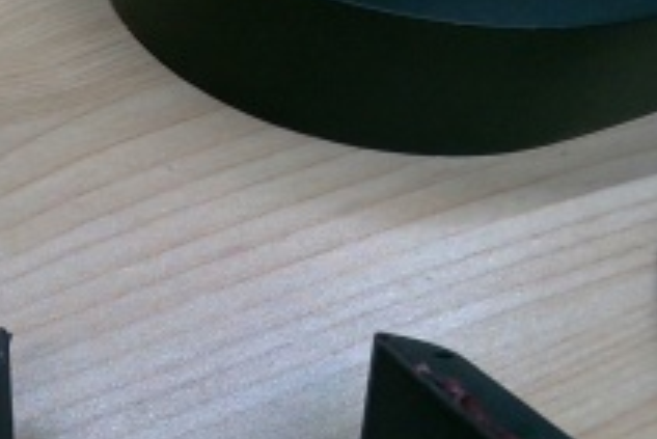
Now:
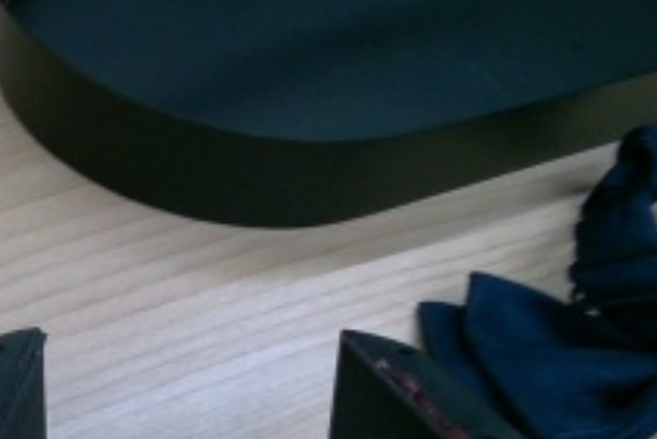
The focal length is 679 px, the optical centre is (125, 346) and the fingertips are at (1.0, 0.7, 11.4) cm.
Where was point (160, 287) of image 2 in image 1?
[321, 231]
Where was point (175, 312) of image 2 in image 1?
[344, 262]
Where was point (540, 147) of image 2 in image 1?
out of view
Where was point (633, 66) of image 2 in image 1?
out of view
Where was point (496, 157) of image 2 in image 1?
out of view
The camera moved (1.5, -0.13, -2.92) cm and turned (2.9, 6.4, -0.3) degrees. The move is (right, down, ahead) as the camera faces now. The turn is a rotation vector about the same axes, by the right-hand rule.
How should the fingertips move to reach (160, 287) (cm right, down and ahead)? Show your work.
Same point in image 1: (321, 231)
Lens distortion: small
Without the rotation = (321, 231) rotated by (-2.9, -6.4, 0.3) degrees = (240, 269)
Parallax in x = 240 − 160 = 80 px
Pixels from centre = 240 − 125 = 115 px
Depth = (focal length × move right − pixels from centre × move ahead) ÷ parallax = (679 × 1.5 − 115 × (-2.92)) ÷ 80 = (1018.5 − (-335.8)) ÷ 80 = 1354.3 ÷ 80 = 16.9 cm
Right of the camera = (x − centre x) × depth ÷ focal length = (160 − 125) × 16.9 ÷ 679 = 0.9 cm
Down from the camera = (y − centre y) × depth ÷ focal length = (287 − 346) × 16.9 ÷ 679 = -1.5 cm
From the fingertips = (right, down, depth) − fingertips = (0.9, -1.5, 16.9) − (1.0, 0.7, 11.4) = (-0.1, -2.2, 5.5) cm
If I closed now, would that point be between the fingertips? no
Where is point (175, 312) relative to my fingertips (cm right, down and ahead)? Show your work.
Same point in image 1: (344, 262)
Lens distortion: small
Without the rotation = (344, 262) rotated by (-2.9, -6.4, 0.3) degrees = (262, 300)
Parallax in x = 262 − 175 = 87 px
Pixels from centre = 262 − 125 = 137 px
Depth = (focal length × move right − pixels from centre × move ahead) ÷ parallax = (679 × 1.5 − 137 × (-2.92)) ÷ 87 = (1018.5 − (-400.04)) ÷ 87 = 1418.54 ÷ 87 = 16.3 cm
Right of the camera = (x − centre x) × depth ÷ focal length = (175 − 125) × 16.3 ÷ 679 = 1.2 cm
Down from the camera = (y − centre y) × depth ÷ focal length = (312 − 346) × 16.3 ÷ 679 = -0.8 cm
From the fingertips = (right, down, depth) − fingertips = (1.2, -0.8, 16.3) − (1.0, 0.7, 11.4) = (0.2, -1.5, 4.9) cm
If I closed now, would that point be between the fingertips? no
